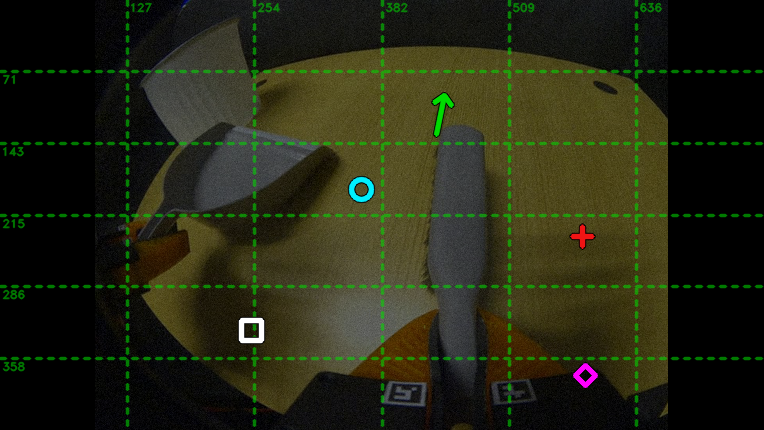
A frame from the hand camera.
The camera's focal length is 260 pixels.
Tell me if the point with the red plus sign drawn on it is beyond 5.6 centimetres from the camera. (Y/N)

Y

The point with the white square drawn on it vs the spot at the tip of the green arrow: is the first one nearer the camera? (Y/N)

Y

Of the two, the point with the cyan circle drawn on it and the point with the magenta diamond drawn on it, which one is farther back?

the point with the cyan circle drawn on it

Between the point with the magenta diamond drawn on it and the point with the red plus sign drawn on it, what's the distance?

11.3 centimetres

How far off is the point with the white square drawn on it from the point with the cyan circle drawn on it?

14.1 centimetres

